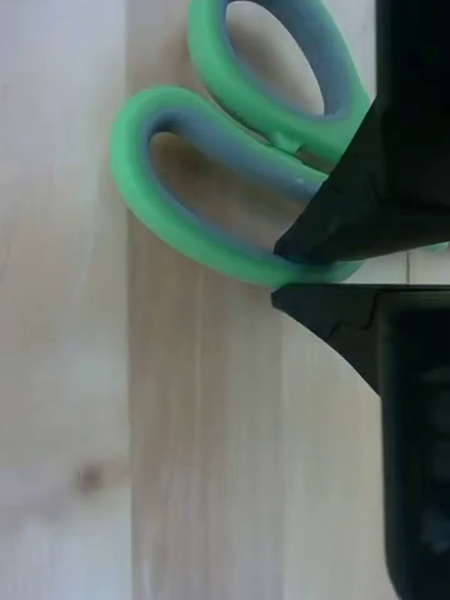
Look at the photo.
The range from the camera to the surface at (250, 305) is 118 mm.
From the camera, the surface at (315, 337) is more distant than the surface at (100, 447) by 30 mm.
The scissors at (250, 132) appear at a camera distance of 110 mm.
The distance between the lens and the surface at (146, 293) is 104 mm.
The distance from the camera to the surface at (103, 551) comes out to 99 mm.
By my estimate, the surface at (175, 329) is 107 mm from the camera.
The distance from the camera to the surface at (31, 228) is 92 mm.
